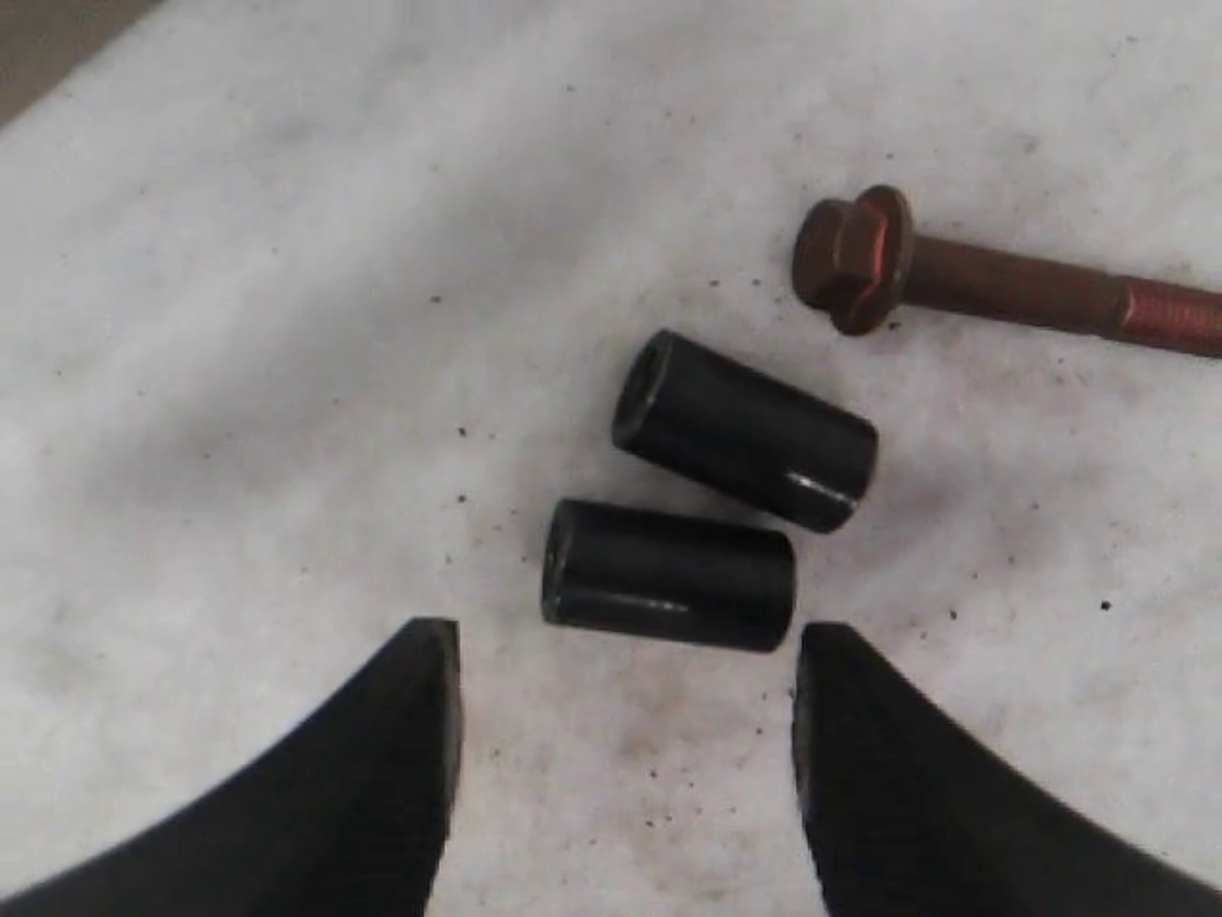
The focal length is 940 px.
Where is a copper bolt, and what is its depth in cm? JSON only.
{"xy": [993, 283], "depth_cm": 13.0}
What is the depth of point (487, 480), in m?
0.137
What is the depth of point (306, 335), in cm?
13.0
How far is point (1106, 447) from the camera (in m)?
0.149
